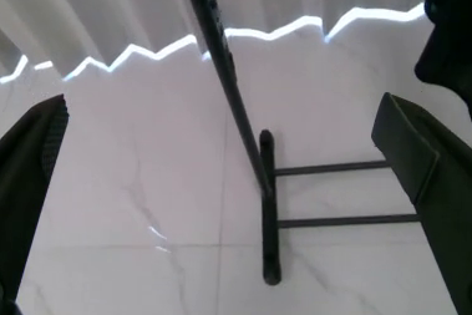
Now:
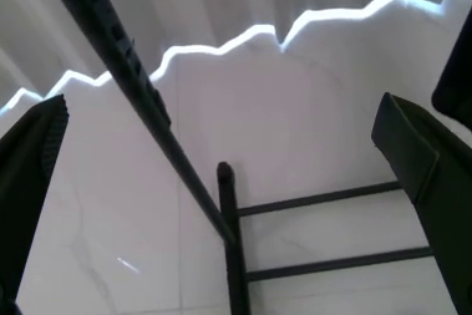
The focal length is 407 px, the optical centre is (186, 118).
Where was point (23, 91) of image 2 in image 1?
[89, 60]
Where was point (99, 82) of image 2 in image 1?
[158, 56]
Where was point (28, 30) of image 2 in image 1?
[105, 4]
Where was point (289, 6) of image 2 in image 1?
[338, 3]
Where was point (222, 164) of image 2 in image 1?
[264, 132]
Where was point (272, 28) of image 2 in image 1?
[319, 20]
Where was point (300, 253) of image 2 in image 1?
[327, 210]
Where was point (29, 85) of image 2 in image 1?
[96, 54]
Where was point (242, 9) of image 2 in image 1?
[294, 1]
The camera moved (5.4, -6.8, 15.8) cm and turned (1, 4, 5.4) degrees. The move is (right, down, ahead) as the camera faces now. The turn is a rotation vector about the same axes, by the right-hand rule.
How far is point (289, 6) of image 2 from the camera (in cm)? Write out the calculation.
Same point in image 1: (338, 3)
Lens distortion: small
Without the rotation = (338, 3) rotated by (-1, -4, -5.4) degrees = (295, 1)
Parallax in x = 295 - 289 = 6 px, too small to triangulate
Depth ≈ 106.0 cm
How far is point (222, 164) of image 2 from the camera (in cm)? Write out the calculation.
Same point in image 1: (264, 132)
Lens distortion: small
Without the rotation = (264, 132) rotated by (-1, -4, -5.4) degrees = (236, 133)
Parallax in y = 133 - 164 = -31 px
Pixels from centre = 133 - 118 = 15 px
Depth = (focal length * move down - pixels from centre * move ahead) / parallax = (407 * (-6.8) - 15 * 15.8) / (-31) = (-2767.6 - 237) / (-31) = -3004.6 / (-31) = 96.9 cm
